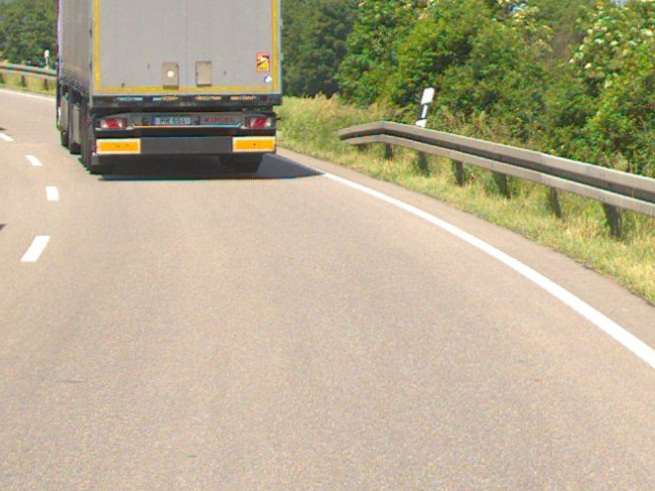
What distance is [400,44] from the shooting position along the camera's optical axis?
249 ft

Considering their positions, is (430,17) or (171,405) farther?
(430,17)

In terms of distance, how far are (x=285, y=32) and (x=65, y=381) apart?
1074 inches

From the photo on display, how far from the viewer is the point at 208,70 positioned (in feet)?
145

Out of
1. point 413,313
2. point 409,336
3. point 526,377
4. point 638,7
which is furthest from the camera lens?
point 638,7

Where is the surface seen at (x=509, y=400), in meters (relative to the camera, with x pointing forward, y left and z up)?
(15.93, -0.85, -0.72)

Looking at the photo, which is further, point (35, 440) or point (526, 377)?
point (526, 377)

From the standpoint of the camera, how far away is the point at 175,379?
17.1m

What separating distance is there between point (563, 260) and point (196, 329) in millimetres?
7325

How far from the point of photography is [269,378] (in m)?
17.2

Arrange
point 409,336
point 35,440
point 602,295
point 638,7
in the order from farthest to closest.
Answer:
1. point 638,7
2. point 602,295
3. point 409,336
4. point 35,440

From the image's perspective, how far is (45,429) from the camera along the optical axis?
14.8 m

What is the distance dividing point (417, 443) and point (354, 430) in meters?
0.49

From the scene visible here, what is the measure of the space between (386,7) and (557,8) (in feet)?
12.9

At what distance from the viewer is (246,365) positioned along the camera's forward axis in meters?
17.8

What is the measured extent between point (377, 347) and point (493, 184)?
63.4 feet

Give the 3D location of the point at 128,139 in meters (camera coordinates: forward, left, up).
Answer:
(43.84, 2.57, 1.35)

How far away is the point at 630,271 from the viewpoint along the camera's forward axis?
25.7 meters

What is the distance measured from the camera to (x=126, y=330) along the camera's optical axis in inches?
790

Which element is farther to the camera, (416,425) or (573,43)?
(573,43)

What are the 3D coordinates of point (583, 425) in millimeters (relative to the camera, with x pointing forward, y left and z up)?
(14885, -1117, -781)

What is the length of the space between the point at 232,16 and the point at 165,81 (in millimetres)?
1225

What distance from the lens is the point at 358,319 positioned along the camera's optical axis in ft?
68.9
